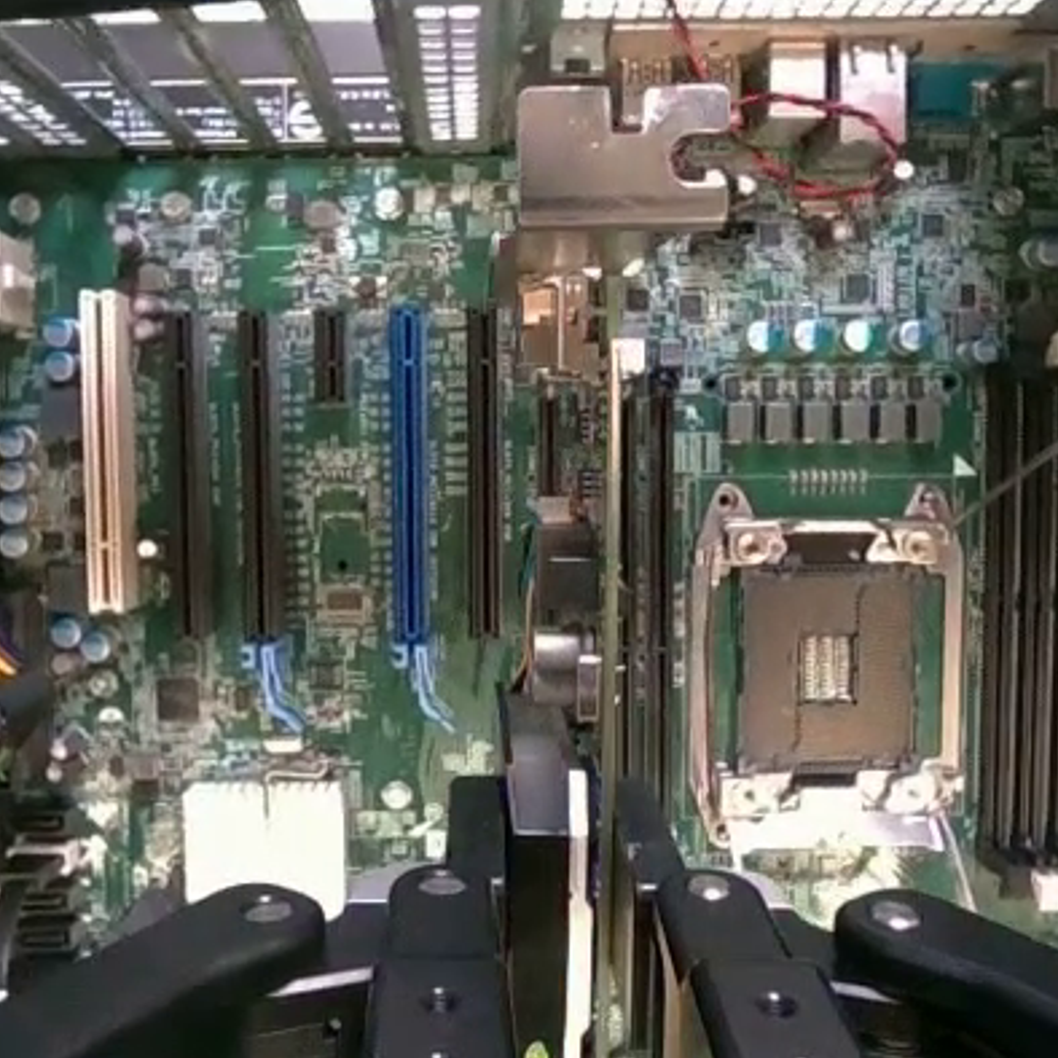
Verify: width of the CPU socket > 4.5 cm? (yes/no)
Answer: Yes
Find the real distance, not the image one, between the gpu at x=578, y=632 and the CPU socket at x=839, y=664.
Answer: 16.7 cm
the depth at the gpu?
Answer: 15.4 cm
